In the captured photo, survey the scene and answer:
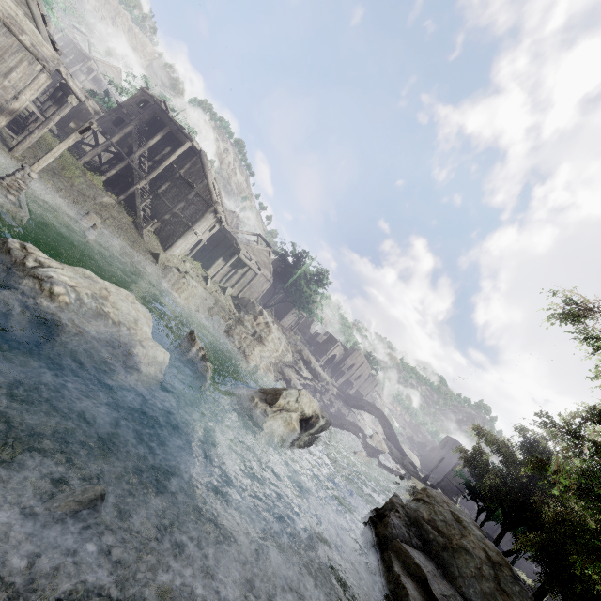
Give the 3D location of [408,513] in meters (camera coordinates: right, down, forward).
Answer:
(5.71, 11.29, 15.95)

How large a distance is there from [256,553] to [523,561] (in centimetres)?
5956

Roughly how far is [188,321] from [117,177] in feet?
55.8

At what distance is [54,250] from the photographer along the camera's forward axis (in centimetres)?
1480

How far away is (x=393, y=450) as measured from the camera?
49969 mm

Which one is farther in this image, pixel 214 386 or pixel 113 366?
pixel 214 386

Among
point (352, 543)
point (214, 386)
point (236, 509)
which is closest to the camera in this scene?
point (236, 509)

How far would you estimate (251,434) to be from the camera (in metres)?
15.5

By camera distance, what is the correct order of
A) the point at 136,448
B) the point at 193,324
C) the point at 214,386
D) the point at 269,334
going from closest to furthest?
the point at 136,448
the point at 214,386
the point at 193,324
the point at 269,334

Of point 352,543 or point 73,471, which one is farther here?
point 352,543

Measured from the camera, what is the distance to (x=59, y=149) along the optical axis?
1372 cm

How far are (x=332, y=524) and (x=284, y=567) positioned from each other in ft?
19.2

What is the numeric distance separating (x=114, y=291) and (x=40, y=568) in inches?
386

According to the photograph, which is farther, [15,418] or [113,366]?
[113,366]

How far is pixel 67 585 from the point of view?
14.1ft

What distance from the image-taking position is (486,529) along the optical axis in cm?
5138

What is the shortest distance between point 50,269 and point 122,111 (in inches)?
996

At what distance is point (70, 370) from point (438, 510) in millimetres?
18122

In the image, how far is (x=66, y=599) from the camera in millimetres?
4145

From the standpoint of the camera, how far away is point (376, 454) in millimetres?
42000

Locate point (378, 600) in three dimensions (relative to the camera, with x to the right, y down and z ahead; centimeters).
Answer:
(256, 979, 980)

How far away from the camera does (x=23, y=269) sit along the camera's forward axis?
920 centimetres

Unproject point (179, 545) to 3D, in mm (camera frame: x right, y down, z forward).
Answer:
(-2574, 5218, 6410)
